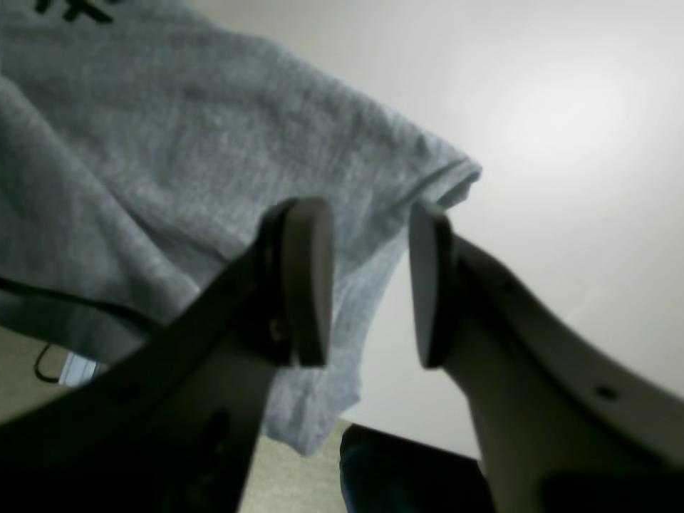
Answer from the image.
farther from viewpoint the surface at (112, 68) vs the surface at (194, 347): the surface at (112, 68)
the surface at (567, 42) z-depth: 9.6 inches
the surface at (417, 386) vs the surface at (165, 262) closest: the surface at (165, 262)
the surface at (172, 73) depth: 8.0 inches
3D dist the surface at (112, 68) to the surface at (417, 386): 10.0 inches
